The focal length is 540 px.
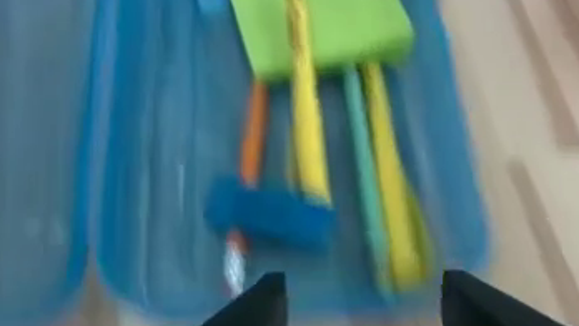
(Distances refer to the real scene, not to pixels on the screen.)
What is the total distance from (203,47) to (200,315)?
133mm

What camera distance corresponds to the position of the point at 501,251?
23.1 cm

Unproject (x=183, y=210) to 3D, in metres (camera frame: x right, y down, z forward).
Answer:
(-0.045, 0.020, 0.231)

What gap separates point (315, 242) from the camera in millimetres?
215

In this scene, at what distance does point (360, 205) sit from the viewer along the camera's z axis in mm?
237

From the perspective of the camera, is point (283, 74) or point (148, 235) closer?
point (148, 235)

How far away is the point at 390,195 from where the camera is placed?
23.0 cm

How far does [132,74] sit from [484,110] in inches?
6.75

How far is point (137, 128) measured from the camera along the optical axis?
24.7 cm

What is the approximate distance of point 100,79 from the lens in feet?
0.84

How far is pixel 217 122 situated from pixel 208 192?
0.04 meters

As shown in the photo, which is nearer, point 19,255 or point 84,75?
point 19,255

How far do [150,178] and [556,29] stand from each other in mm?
231

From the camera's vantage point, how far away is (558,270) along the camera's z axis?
22.8 cm

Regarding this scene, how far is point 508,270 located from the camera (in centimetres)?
22.7

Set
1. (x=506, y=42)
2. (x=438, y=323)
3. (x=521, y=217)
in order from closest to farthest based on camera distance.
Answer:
(x=438, y=323) < (x=521, y=217) < (x=506, y=42)

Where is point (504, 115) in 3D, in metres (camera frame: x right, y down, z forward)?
(0.108, -0.024, 0.266)

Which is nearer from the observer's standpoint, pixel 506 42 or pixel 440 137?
pixel 440 137

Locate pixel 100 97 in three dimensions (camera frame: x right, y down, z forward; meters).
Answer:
(-0.086, -0.030, 0.252)

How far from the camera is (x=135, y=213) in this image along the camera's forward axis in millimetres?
228

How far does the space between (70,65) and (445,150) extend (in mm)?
181

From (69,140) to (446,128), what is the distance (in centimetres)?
17.2

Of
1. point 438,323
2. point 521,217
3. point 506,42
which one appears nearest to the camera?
point 438,323
